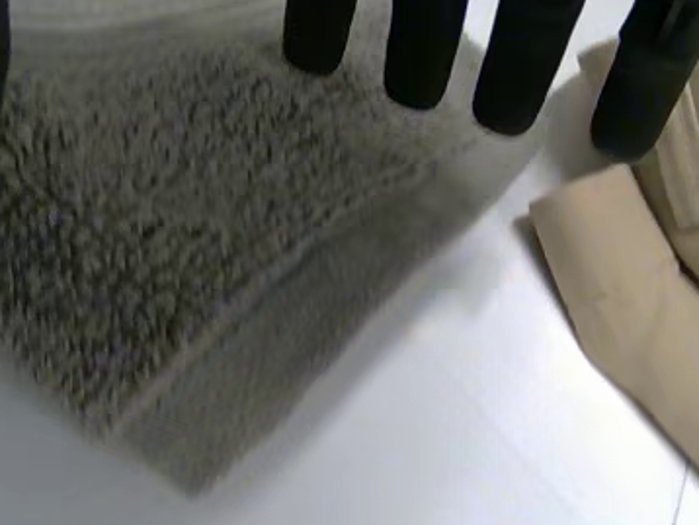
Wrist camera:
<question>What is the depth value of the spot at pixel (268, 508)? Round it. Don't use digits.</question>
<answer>Five inches.</answer>
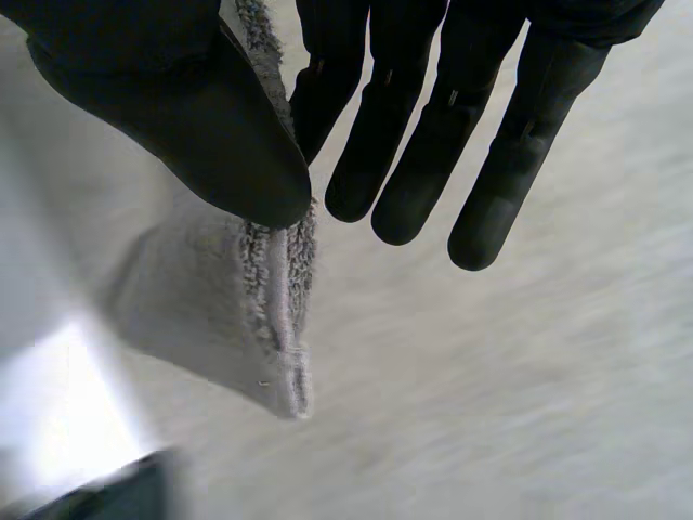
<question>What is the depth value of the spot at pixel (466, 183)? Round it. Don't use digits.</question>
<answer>Twenty-three inches.</answer>
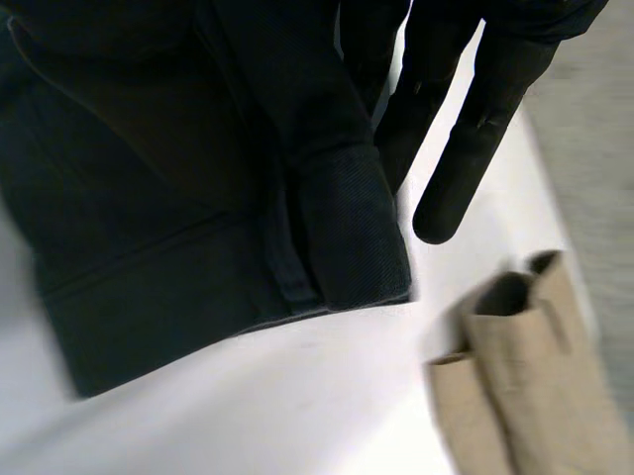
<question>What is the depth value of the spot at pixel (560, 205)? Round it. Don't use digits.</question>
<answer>Twenty-five inches.</answer>
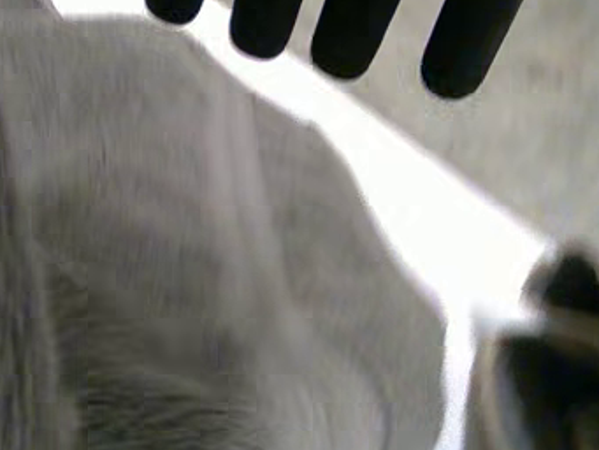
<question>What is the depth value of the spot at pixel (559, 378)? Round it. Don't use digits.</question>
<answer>Thirteen inches.</answer>
